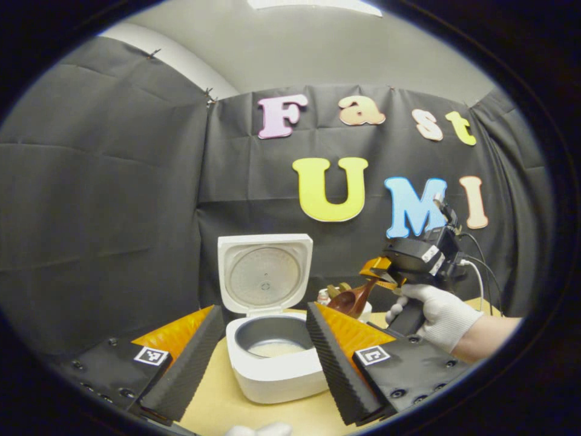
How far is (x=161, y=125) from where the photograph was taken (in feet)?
2.37

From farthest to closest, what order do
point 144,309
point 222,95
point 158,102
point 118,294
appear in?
point 222,95
point 158,102
point 144,309
point 118,294

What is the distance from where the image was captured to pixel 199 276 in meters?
0.97

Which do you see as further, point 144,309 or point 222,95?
point 222,95

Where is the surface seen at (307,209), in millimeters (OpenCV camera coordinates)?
(79, -44, 908)

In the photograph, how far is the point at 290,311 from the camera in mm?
828

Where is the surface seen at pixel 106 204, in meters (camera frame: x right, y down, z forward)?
(-0.687, -0.064, 0.482)

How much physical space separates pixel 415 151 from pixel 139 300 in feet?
5.14

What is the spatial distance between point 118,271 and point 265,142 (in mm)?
1013

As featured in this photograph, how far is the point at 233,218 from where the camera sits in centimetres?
96.9

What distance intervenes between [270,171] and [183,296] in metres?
0.86

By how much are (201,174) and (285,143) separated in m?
0.52

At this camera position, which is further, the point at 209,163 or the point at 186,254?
the point at 209,163

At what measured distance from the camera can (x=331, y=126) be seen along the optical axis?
3.040 ft

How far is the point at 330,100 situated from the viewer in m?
0.94

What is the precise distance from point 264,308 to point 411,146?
109.8 centimetres

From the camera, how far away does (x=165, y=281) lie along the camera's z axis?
2.353ft

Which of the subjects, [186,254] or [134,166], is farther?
[186,254]

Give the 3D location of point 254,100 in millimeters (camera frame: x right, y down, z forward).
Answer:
(-205, -878, 1039)

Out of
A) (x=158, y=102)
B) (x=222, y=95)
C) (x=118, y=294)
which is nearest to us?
(x=118, y=294)

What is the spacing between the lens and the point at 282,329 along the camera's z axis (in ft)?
1.67

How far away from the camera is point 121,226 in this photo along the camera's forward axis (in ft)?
1.78

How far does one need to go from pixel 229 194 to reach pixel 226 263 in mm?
617
